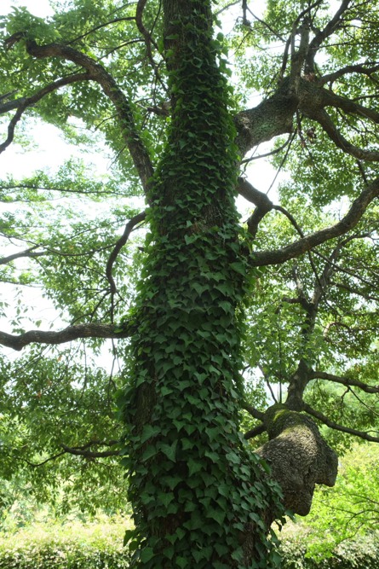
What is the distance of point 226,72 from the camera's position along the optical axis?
155 inches

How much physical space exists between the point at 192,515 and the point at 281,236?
792 cm

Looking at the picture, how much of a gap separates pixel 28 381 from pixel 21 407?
0.36m

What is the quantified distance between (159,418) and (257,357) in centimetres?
378

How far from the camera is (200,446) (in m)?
2.64

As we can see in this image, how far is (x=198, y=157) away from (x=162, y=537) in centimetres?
264

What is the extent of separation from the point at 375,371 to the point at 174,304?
7668 mm

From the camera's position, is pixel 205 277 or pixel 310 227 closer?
pixel 205 277

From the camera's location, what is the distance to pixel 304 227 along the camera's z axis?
1052cm

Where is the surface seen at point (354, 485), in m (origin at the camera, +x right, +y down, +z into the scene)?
(3.03, 3.68, 8.20)

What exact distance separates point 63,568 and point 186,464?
8.34 meters

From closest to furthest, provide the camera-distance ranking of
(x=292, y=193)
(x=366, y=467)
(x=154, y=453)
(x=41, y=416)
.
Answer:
(x=154, y=453) < (x=41, y=416) < (x=292, y=193) < (x=366, y=467)

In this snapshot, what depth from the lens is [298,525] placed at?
11805mm

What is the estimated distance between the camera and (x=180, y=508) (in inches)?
99.7

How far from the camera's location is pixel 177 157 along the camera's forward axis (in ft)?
11.8

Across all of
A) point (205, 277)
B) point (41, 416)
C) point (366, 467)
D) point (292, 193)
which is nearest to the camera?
point (205, 277)

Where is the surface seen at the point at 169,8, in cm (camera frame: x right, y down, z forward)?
(-19, -263, 426)

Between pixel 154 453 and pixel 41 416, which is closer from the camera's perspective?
pixel 154 453

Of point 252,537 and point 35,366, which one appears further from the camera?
point 35,366

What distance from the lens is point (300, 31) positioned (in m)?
6.22

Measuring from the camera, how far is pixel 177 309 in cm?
302

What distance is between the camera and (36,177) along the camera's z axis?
37.1 feet

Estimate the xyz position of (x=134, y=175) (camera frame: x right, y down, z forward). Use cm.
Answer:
(-108, -213, 874)
